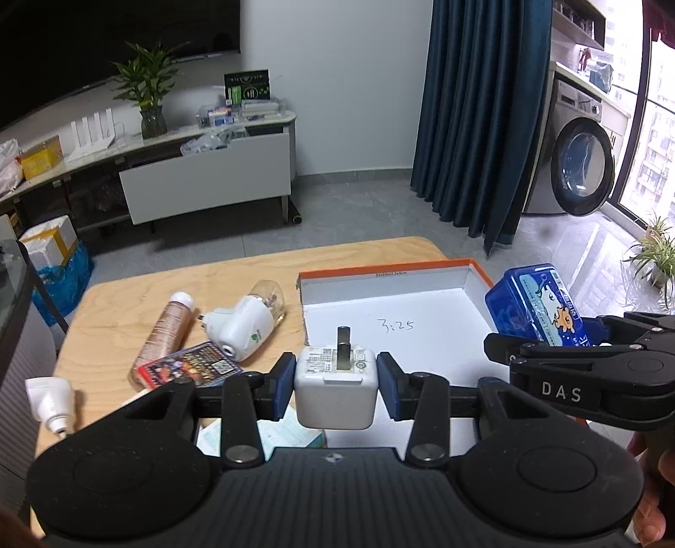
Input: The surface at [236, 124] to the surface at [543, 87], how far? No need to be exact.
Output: The distance from the surface at [236, 124] to the surface at [543, 87] is 44 in.
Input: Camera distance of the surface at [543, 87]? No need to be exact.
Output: The depth at the surface at [543, 87] is 29 in.
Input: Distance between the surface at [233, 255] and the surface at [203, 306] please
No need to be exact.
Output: The distance separating the surface at [233, 255] and the surface at [203, 306] is roughly 32 in.
